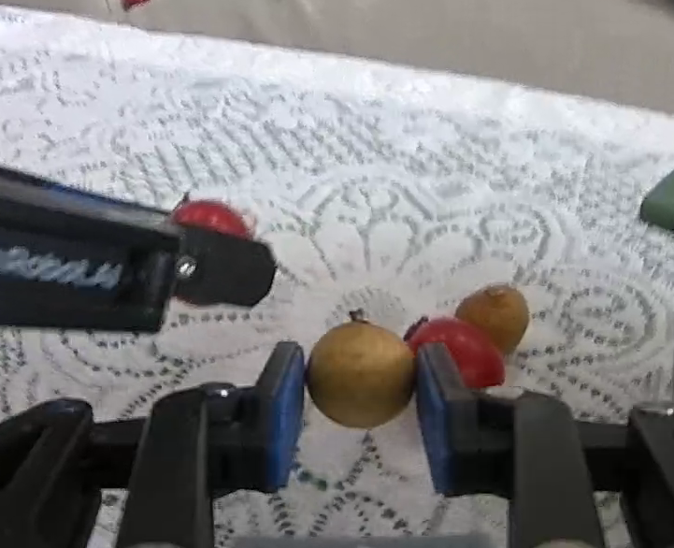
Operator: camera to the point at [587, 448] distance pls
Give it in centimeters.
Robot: Estimated at 9.0 cm.
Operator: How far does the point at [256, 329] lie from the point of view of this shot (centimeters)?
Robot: Maybe 26.3 cm.
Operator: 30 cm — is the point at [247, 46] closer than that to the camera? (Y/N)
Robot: N
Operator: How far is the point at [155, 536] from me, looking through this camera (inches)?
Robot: Somewhere near 2.5 in.
